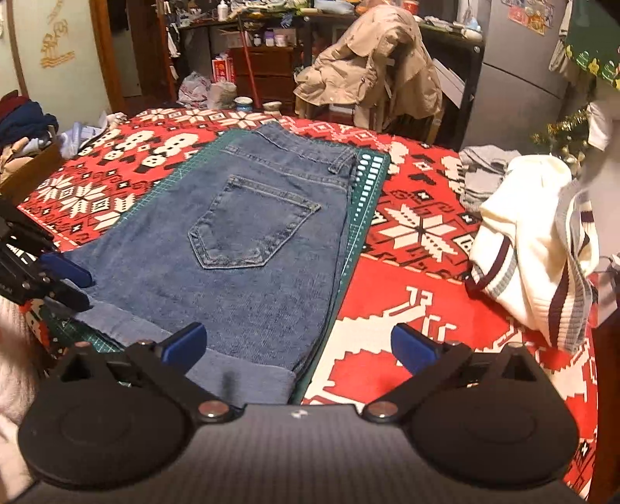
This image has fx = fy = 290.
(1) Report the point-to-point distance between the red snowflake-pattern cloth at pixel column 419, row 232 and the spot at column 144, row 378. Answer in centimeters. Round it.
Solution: 31
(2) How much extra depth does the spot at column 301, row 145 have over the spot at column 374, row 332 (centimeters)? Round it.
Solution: 16
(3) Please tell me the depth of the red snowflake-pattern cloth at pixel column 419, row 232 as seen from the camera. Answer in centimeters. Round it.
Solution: 31
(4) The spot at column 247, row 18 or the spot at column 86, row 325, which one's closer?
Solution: spot at column 86, row 325
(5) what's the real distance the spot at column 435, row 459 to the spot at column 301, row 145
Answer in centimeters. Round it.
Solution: 40
